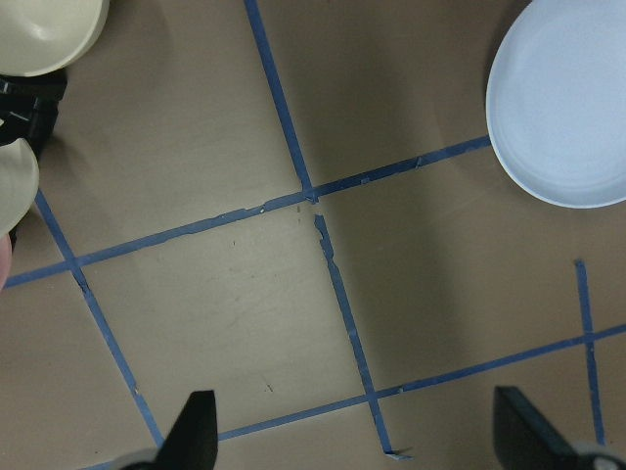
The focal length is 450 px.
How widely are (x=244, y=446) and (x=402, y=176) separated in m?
0.35

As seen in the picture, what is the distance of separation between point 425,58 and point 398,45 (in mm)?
27

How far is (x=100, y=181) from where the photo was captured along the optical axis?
0.42 meters

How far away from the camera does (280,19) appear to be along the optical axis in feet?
1.25

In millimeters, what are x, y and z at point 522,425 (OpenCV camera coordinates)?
(56, 51, 123)

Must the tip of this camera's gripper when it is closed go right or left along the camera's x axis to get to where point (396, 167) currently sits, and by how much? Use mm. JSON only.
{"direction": "right", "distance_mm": 63}

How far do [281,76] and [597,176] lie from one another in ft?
1.00

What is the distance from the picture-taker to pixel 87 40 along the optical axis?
0.34m

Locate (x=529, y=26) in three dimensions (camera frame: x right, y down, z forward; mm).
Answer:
(177, -173, 373)

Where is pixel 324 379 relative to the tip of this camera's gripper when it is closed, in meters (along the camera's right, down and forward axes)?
(-0.003, 0.097, 0.332)

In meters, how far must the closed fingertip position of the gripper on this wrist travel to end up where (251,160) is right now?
0.29

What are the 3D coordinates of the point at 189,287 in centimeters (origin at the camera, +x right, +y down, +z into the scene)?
(-12.6, 5.1, 45.4)

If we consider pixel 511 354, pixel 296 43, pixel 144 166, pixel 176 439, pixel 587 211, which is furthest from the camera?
pixel 511 354

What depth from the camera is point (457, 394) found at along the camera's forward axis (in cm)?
50.4

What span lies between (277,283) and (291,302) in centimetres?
2.5

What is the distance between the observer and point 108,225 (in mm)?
431

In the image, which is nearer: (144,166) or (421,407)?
(144,166)

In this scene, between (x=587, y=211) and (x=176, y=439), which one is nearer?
(x=176, y=439)

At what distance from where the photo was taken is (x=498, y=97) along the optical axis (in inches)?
15.44

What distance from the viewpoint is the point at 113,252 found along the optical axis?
44.0cm

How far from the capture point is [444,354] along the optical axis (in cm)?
48.8

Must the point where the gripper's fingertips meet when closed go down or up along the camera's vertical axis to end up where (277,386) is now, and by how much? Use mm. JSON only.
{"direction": "down", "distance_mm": 105}

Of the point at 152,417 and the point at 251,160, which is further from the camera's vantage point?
the point at 152,417

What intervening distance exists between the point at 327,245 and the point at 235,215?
0.306 ft

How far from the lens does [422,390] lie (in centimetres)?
50.1

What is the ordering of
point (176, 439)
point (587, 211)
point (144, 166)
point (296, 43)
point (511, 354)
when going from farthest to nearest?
point (511, 354)
point (587, 211)
point (144, 166)
point (296, 43)
point (176, 439)

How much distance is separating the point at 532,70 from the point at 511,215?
134 mm
